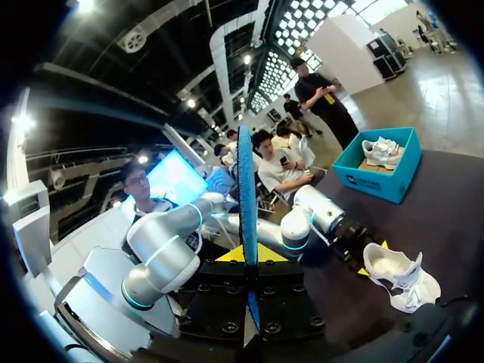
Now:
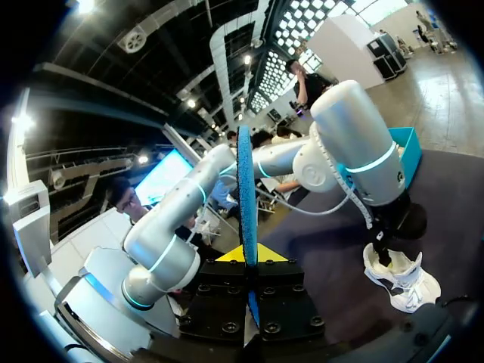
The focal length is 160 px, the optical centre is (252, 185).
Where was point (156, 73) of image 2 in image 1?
[156, 73]
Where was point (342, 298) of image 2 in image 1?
[343, 298]
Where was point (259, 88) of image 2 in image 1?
[259, 88]
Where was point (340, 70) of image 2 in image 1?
[340, 70]
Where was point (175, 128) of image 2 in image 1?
[174, 128]
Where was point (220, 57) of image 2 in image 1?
[220, 57]
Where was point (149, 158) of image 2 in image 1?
[149, 158]
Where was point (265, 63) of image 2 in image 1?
[265, 63]
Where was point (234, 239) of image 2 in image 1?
[235, 238]
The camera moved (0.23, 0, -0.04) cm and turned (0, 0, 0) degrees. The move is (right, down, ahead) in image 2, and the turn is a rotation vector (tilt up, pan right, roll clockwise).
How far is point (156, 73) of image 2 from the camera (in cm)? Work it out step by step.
Same point in image 1: (156, 73)
Lens distortion: too large to triangulate
Estimated depth ≈ 302.3 cm
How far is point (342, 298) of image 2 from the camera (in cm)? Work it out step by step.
Same point in image 1: (343, 298)
Lens distortion: too large to triangulate
Estimated depth ≈ 33.7 cm
